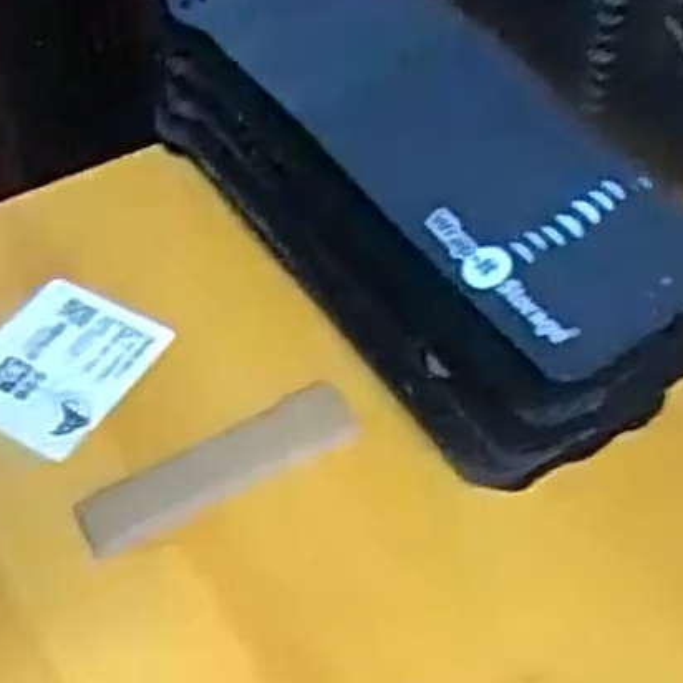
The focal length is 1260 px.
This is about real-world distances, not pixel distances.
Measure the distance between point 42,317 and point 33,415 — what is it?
1.61 inches

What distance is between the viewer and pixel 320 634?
34.6cm

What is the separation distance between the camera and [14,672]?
1.101ft

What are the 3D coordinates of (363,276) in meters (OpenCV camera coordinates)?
(0.007, -0.020, 0.388)

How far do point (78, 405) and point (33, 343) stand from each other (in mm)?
29

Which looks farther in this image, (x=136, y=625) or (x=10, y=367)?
(x=10, y=367)

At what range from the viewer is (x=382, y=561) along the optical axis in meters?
0.360

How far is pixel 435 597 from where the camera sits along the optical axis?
1.158 feet

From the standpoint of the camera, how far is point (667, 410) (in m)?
0.389

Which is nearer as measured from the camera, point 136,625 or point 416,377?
point 136,625

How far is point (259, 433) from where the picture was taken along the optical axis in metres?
0.391

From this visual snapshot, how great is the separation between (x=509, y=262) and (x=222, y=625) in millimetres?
126

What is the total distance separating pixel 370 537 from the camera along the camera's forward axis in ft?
1.198

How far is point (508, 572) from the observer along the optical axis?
35.9cm

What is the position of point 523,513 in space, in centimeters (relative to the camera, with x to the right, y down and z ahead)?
(5.3, 5.0, 37.4)

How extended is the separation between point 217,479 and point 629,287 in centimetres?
13.3

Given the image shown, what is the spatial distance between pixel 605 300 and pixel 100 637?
161mm

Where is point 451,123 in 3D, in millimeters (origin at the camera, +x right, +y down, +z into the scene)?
(39, -78, 448)

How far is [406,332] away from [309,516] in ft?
0.206

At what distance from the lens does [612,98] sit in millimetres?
443

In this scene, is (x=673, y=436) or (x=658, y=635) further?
(x=673, y=436)
